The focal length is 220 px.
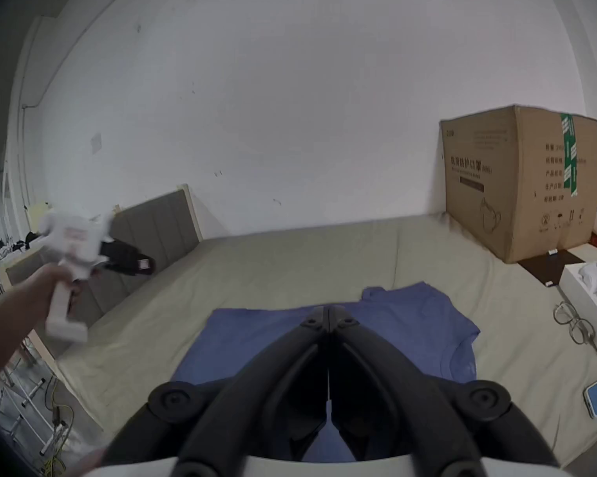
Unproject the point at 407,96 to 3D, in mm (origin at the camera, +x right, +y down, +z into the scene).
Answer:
(521, -696, 845)

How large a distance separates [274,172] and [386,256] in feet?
2.421

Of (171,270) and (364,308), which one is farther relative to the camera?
(171,270)

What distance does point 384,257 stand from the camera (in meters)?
0.743

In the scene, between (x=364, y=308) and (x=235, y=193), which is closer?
(x=364, y=308)

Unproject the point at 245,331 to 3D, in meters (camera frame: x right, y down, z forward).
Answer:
(-0.142, 0.240, 0.541)

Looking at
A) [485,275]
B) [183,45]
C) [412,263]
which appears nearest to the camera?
[485,275]

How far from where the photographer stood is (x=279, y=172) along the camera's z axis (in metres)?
1.154

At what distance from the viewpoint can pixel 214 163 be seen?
3.997 feet

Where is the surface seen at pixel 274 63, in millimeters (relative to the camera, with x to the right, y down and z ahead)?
(-156, -906, 920)

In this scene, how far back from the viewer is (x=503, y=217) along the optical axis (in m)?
0.500

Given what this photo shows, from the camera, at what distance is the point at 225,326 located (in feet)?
1.865

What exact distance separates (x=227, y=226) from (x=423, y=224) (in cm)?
111.6

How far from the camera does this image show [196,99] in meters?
1.085

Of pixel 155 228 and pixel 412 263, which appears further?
pixel 155 228

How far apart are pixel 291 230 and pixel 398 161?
673 millimetres

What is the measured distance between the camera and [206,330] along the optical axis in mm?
561

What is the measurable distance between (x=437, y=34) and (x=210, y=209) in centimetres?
167.4

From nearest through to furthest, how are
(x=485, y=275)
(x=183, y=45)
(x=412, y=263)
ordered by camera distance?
(x=485, y=275), (x=412, y=263), (x=183, y=45)

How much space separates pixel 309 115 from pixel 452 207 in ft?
2.836

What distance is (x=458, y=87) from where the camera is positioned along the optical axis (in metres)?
0.746

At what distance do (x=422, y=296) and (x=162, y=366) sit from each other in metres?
0.685

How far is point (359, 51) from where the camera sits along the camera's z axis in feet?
2.647
